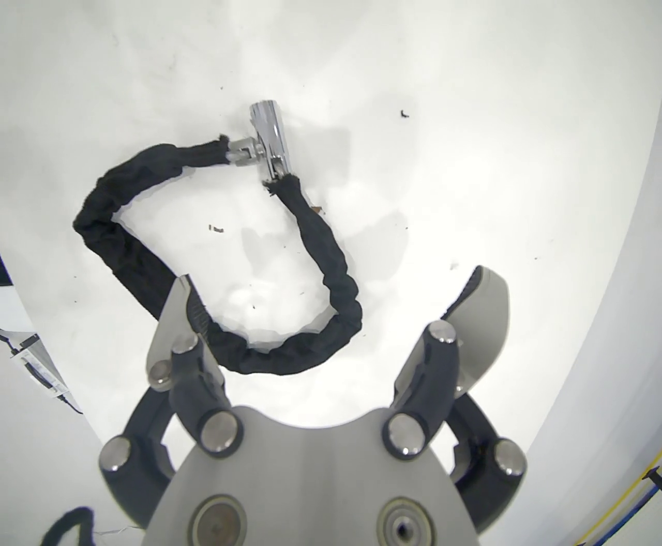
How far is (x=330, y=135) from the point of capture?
17.6cm

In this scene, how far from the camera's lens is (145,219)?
0.644ft

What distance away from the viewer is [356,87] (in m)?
0.165

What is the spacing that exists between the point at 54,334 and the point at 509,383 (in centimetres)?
50.1

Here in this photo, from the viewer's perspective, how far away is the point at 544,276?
0.224m

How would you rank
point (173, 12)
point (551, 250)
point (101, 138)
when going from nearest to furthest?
1. point (173, 12)
2. point (101, 138)
3. point (551, 250)

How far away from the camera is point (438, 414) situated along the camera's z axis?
0.214 ft

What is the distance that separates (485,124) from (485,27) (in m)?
0.063

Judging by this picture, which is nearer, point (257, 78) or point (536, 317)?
point (257, 78)

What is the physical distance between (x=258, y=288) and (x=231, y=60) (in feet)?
0.555

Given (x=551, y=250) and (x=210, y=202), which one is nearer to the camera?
(x=210, y=202)

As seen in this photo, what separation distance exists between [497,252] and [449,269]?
4.7 centimetres

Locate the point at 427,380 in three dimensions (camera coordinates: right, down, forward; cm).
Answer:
(3.3, 3.4, 7.2)

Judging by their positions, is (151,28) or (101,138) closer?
(151,28)

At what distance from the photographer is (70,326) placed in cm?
23.5

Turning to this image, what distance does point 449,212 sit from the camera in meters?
0.200

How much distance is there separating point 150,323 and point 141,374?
7.0 centimetres

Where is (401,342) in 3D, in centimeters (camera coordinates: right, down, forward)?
(8.6, 7.8, 24.9)

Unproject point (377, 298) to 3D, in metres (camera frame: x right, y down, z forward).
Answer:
(0.056, 0.031, 0.229)

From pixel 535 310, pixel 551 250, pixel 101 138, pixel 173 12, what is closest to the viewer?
pixel 173 12

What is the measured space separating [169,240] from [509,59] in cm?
29.1

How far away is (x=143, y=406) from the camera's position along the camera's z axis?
79mm

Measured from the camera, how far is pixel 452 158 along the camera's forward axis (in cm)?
18.3
